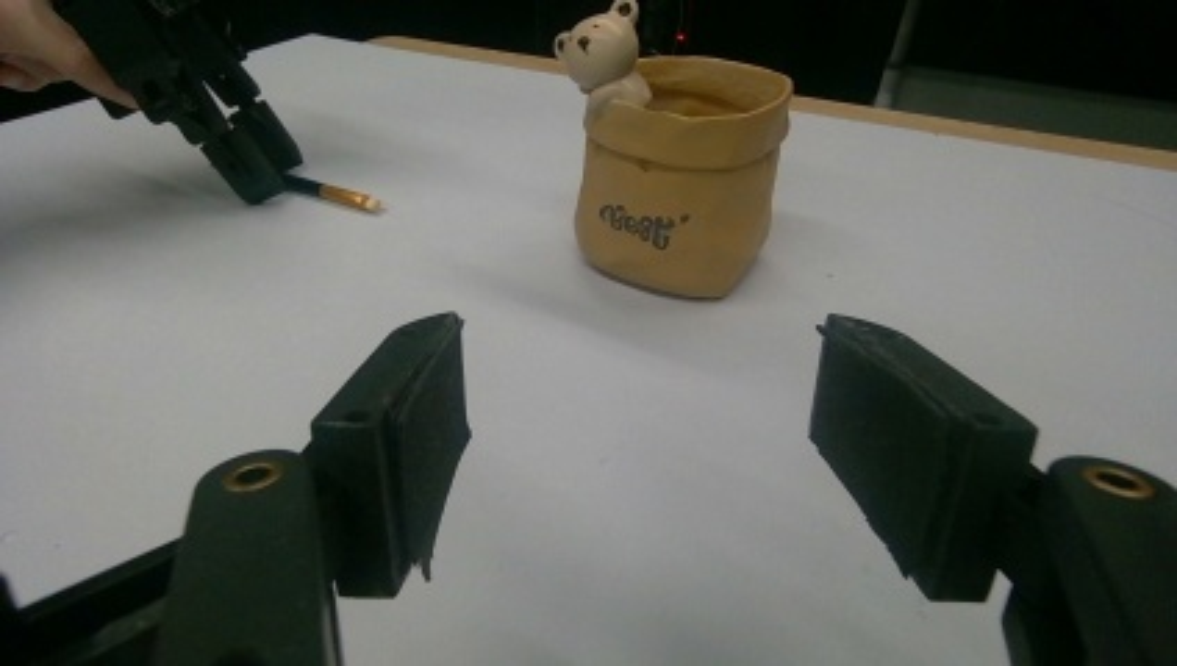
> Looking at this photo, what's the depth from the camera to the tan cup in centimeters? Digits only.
21.0
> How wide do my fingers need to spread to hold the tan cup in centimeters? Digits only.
7.3
